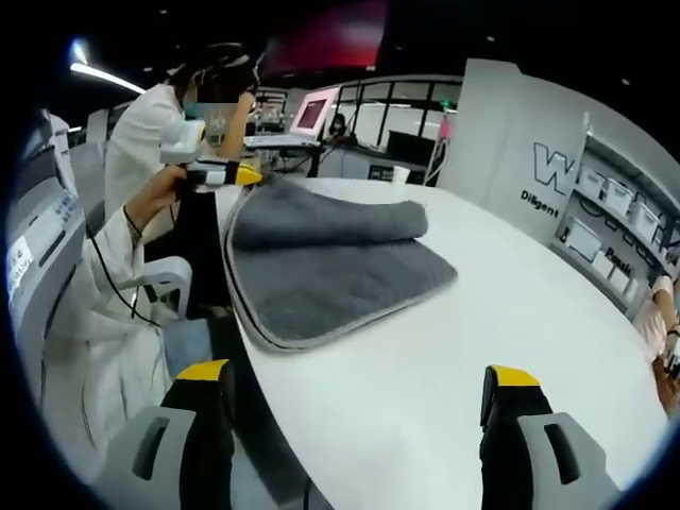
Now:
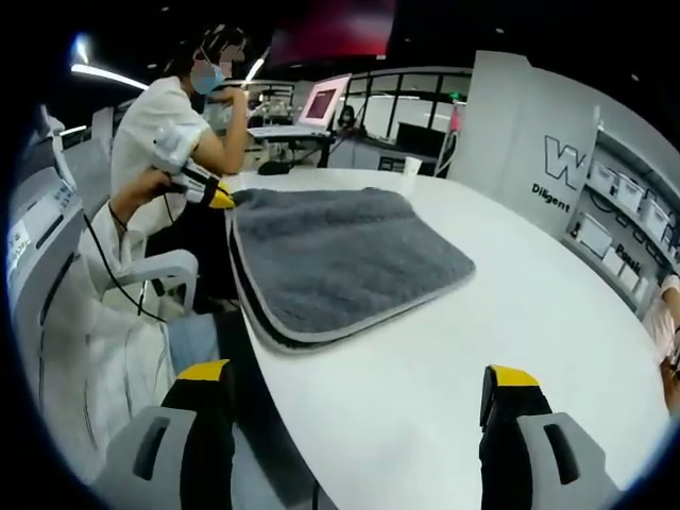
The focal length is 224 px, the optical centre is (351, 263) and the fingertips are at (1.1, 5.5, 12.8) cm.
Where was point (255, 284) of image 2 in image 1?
[246, 289]
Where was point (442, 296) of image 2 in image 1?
[425, 301]
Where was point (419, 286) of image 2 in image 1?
[401, 291]
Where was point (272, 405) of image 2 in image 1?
[265, 405]
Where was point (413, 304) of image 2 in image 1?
[396, 308]
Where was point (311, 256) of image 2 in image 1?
[299, 263]
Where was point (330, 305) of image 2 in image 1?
[317, 309]
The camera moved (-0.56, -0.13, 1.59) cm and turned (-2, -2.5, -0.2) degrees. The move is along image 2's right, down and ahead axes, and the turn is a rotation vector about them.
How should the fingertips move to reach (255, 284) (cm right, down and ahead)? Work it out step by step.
In image 1: (246, 289)
Lens distortion: small
Without the rotation = (246, 289) rotated by (2, 2.5, 0.2) degrees = (258, 280)
Disparity in y = 280 − 284 = -4 px, too small to triangulate
Estimated depth ≈ 20.8 cm
Right of the camera ≈ -9.6 cm
Down from the camera ≈ 2.1 cm
From the fingertips = (right, down, depth) − fingertips = (-9.6, 2.1, 20.8) − (1.1, 5.5, 12.8) = (-10.7, -3.4, 8.0) cm
Would the fingertips close on that exact spot? no
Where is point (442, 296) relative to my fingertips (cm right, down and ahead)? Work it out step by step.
In image 1: (425, 301)
Lens distortion: small
Without the rotation = (425, 301) rotated by (2, 2.5, 0.2) degrees = (435, 294)
Disparity in x = 435 − 442 = -7 px, too small to triangulate
Estimated depth ≈ 26.7 cm
Right of the camera ≈ 11.6 cm
Down from the camera ≈ 4.3 cm
From the fingertips = (right, down, depth) − fingertips = (11.6, 4.3, 26.7) − (1.1, 5.5, 12.8) = (10.5, -1.2, 13.9) cm
Would the fingertips close on that exact spot? no
